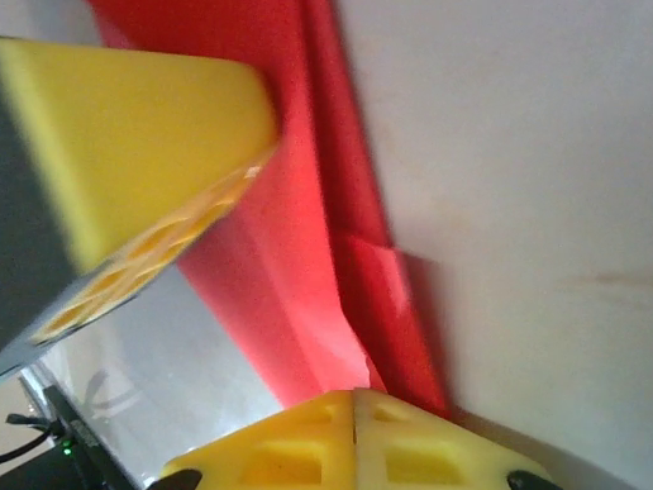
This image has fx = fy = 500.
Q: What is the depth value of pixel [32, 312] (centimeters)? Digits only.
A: 7.6
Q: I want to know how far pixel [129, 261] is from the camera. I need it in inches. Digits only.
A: 3.3
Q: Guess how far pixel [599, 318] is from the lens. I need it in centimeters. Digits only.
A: 6.2
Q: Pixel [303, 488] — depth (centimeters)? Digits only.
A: 6.1
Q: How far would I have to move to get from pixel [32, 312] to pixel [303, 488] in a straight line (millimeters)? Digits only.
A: 48
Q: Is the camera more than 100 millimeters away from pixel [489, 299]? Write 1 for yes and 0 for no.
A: 0
